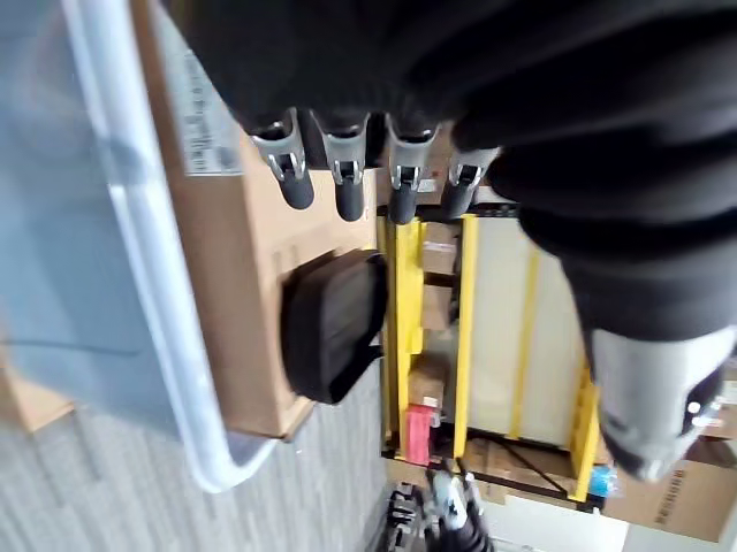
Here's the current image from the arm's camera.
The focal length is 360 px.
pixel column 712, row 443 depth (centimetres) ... 175.5
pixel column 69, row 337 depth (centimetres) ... 35.4
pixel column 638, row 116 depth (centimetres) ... 6.1
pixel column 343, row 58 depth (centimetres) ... 6.7
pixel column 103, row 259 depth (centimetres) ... 30.3
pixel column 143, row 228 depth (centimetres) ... 27.3
